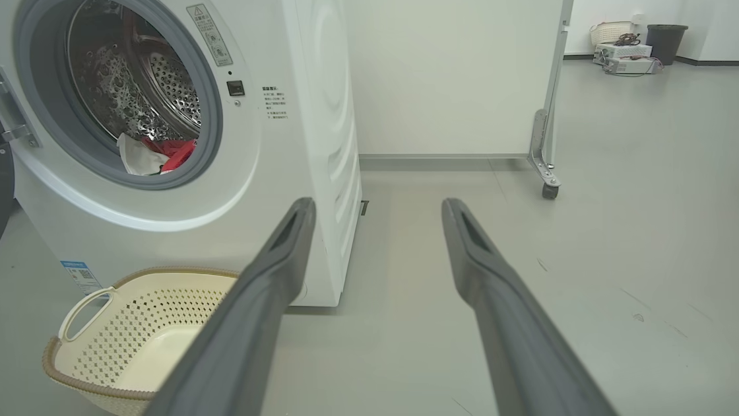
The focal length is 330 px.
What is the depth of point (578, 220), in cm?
91.1
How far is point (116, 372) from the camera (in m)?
0.55
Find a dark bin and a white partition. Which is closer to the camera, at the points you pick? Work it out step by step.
Dark bin: at (666, 43), depth: about 221.7 cm
White partition: at (459, 45), depth: about 92.4 cm
Comparison: 92.4 < 221.7
Closer to the camera: white partition
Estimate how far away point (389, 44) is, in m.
0.94
